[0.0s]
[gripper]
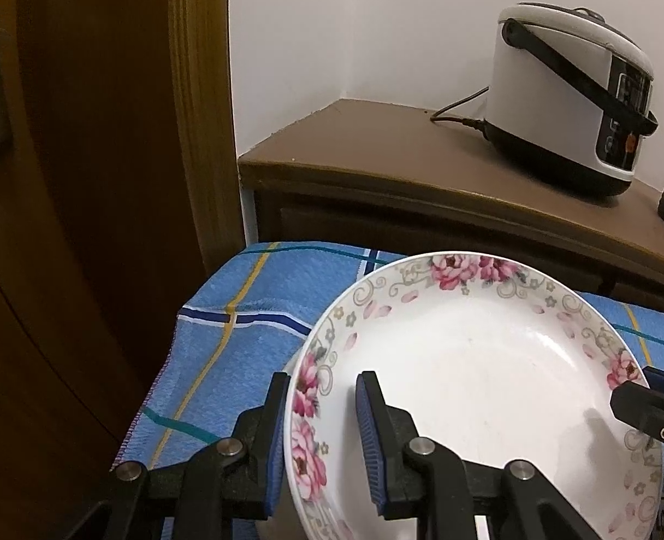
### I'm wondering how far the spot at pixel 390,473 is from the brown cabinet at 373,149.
About 31.0 cm.

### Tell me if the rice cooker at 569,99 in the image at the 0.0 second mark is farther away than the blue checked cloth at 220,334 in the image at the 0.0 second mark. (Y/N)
Y.

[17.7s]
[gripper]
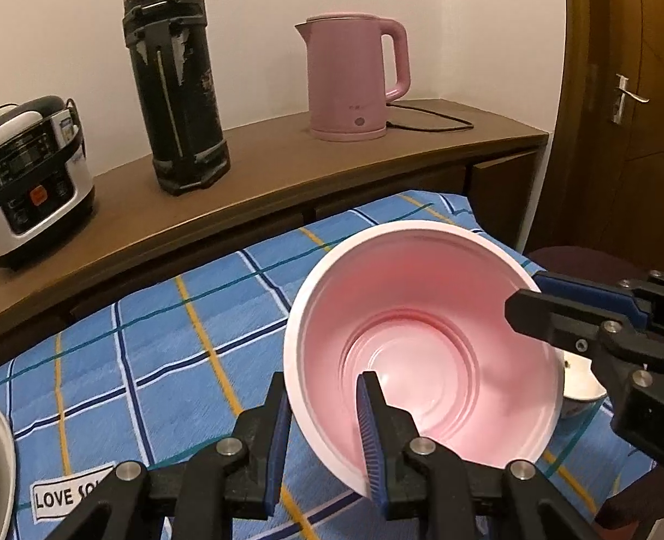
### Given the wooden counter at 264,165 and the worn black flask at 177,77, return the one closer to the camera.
The worn black flask.

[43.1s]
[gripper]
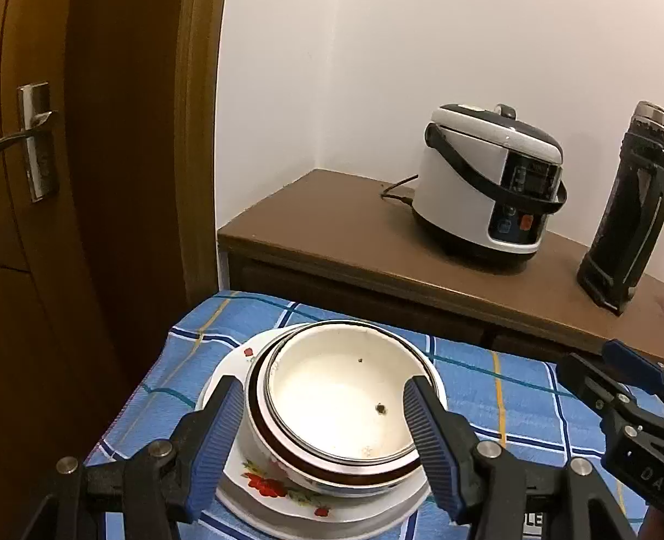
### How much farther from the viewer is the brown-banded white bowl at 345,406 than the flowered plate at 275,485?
About 5.4 cm.

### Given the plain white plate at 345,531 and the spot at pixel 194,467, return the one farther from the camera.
The plain white plate at 345,531.

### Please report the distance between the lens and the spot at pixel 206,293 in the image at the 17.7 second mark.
About 32.7 cm.

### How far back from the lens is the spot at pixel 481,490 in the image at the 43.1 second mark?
About 6.1 cm.

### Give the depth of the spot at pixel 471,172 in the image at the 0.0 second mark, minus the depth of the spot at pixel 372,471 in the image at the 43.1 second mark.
14.7 cm.

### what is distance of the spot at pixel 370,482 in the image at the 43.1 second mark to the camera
About 14.7 cm.

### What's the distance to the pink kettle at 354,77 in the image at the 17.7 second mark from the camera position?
About 50.1 cm.

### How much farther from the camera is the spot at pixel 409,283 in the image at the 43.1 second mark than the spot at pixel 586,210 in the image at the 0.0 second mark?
12.2 cm.

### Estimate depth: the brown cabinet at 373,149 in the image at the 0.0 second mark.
About 32.5 cm.

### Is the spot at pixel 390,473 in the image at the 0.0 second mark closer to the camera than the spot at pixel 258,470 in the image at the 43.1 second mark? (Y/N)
Y.

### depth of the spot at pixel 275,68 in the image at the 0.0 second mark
About 30.4 cm.

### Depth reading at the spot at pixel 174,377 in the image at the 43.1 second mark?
About 27.5 cm.

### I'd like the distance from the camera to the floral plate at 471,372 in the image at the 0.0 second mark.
About 14.7 cm.

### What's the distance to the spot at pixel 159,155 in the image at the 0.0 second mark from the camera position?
About 20.6 cm.

